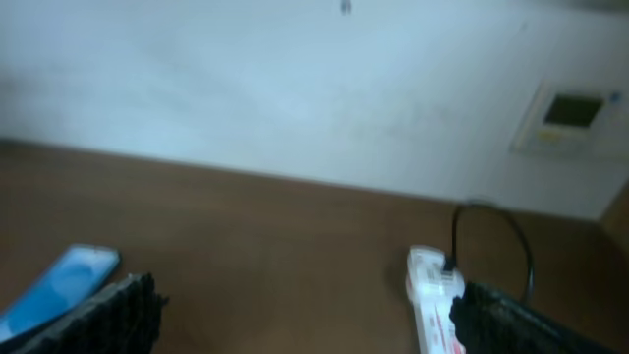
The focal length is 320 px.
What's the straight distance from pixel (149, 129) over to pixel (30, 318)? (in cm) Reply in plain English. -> Just about 39.5 cm.
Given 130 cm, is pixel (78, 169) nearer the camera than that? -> yes
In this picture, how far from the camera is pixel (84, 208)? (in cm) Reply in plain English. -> 53.5 cm from the camera.
